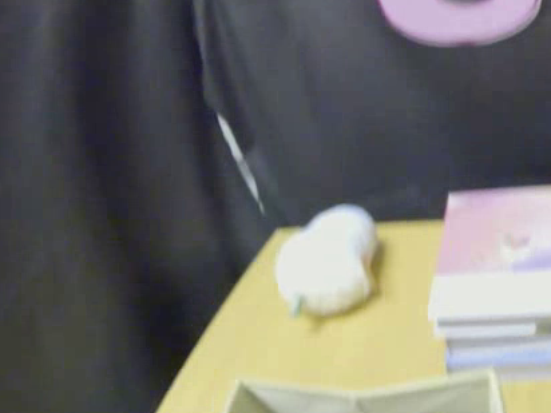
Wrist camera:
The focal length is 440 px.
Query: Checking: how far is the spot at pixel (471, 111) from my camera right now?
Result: The depth is 69.9cm.
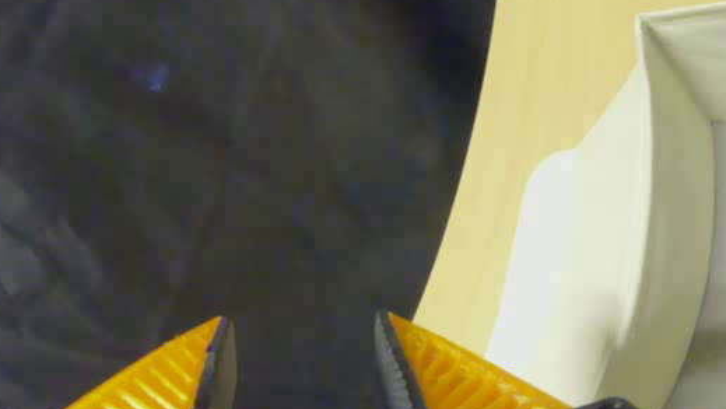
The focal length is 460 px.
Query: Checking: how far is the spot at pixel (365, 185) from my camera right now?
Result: The depth is 59.4cm.
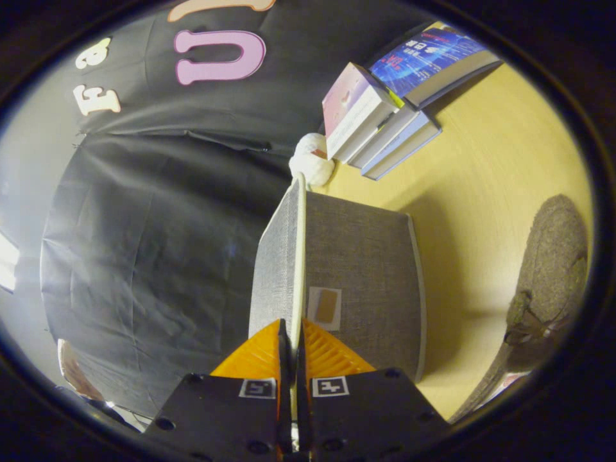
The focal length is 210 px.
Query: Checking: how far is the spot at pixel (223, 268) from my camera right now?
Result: The depth is 69.7cm.
